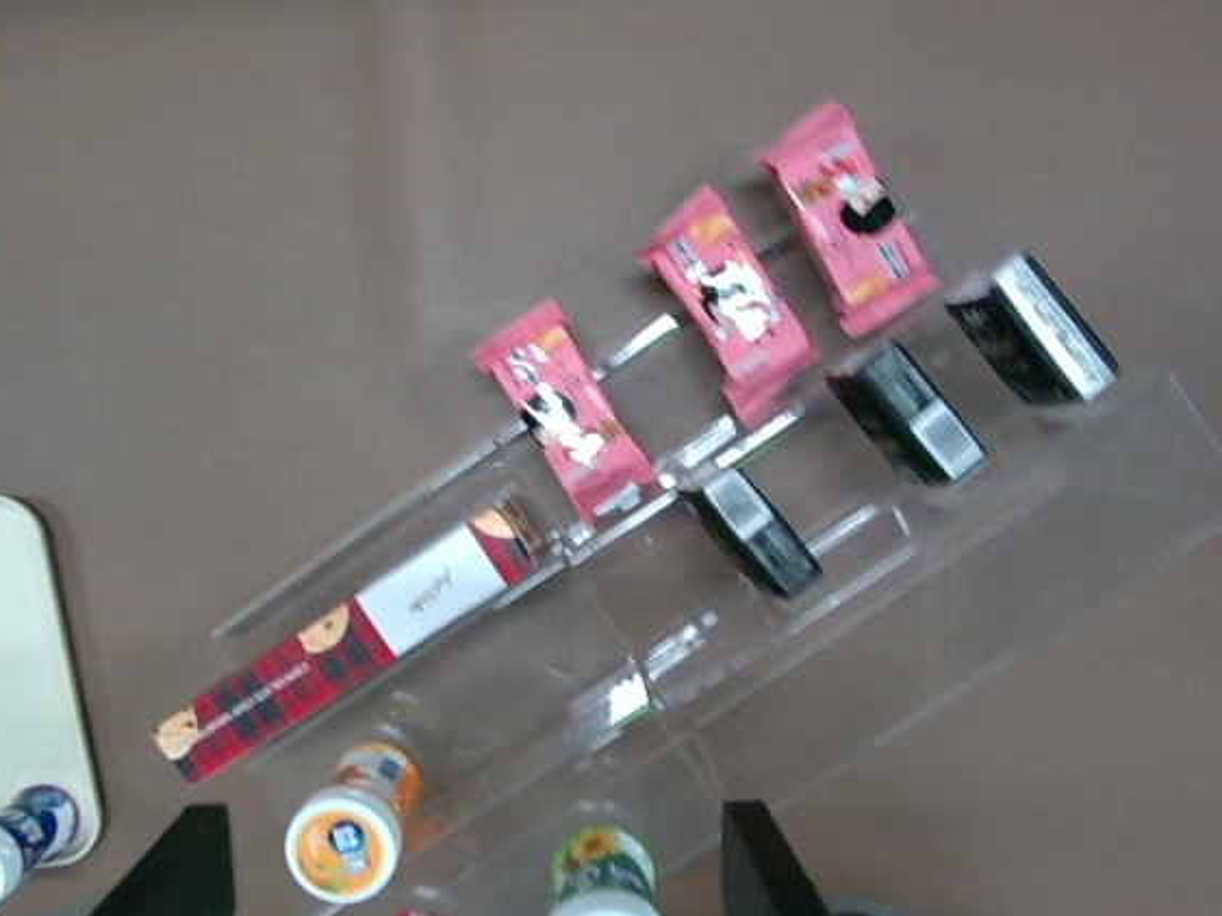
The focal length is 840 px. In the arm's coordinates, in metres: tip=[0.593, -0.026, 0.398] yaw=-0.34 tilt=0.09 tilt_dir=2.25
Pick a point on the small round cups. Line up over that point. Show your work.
Small round cups: pixel (344, 834)
Spot straight below the gripper: (572, 553)
Error right in the image ≈ -0.104 m
Error up in the image ≈ -0.116 m
Image right, in the arm's axes = (cos(yaw), sin(yaw)) = (cos(-0.34), sin(-0.34)) = (0.943, -0.333)
Image up, in the arm's axes = (-sin(yaw), cos(yaw)) = (0.333, 0.943)
Move = error right × image right + error up × image up = -0.104 × (0.943, -0.333) + (-0.116) × (0.333, 0.943) = (-0.137, -0.075) m
Target = tip + move = (0.593, -0.026) + (-0.137, -0.075) = (0.456, -0.101) m
Length of the move = √((-0.137)² + (-0.075)²) = 0.156 m
Already lined up (within 0.02 m)? 0.156 ≥ 0.02, so no
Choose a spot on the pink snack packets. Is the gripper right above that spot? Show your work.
Pink snack packets: pixel (702, 294)
Spot straight below the gripper: (572, 553)
Error right in the image ≈ 0.078 m
Error up in the image ≈ 0.154 m
Image right, in the arm's axes = (cos(yaw), sin(yaw)) = (cos(-0.34), sin(-0.34)) = (0.943, -0.333)
Image up, in the arm's axes = (-sin(yaw), cos(yaw)) = (0.333, 0.943)
Move = error right × image right + error up × image up = 0.078 × (0.943, -0.333) + 0.154 × (0.333, 0.943) = (0.125, 0.119) m
Target = tip + move = (0.593, -0.026) + (0.125, 0.119) = (0.718, 0.093) m
Length of the move = √(0.125² + 0.119²) = 0.173 m
Lined up (within 0.02 m)? 0.173 ≥ 0.02, so no
